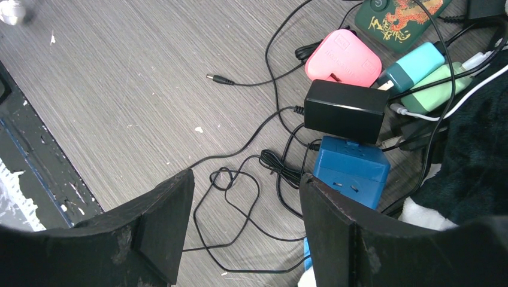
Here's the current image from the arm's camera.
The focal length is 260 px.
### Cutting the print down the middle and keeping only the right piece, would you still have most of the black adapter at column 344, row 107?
Yes.

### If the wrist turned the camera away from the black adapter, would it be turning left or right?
Left.

